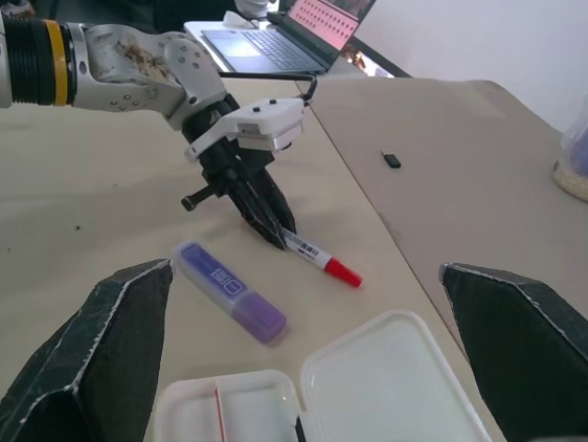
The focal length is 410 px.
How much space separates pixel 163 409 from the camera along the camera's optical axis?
0.820 feet

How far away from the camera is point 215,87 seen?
343 mm

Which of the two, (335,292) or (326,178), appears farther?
(326,178)

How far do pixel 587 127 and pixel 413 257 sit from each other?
305 mm

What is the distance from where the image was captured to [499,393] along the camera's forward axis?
8.2 cm

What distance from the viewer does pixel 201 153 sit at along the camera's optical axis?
33.9 cm

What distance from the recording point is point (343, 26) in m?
1.053

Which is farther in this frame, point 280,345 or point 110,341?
point 280,345

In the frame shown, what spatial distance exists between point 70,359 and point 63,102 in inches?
11.26

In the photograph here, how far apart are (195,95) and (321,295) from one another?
0.626 feet

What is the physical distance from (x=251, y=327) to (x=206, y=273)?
0.183ft

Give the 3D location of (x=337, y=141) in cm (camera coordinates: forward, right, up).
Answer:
(53.1, 5.5, 10.0)

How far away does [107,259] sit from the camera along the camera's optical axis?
32.8 centimetres

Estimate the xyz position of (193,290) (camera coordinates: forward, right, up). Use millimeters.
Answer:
(323, -79, -55)

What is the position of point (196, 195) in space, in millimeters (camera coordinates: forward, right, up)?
(348, -82, 21)

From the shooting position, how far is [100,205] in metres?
0.371

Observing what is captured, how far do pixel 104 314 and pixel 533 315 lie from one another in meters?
0.073

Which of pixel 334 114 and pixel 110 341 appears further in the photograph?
pixel 334 114

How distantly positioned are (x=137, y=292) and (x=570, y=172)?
0.587m

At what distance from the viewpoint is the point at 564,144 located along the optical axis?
54.6 centimetres

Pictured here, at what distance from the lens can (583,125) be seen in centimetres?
52.1

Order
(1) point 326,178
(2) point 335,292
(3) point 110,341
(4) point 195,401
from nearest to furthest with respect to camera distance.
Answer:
1. (3) point 110,341
2. (4) point 195,401
3. (2) point 335,292
4. (1) point 326,178

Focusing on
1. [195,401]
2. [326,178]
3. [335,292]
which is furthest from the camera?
[326,178]
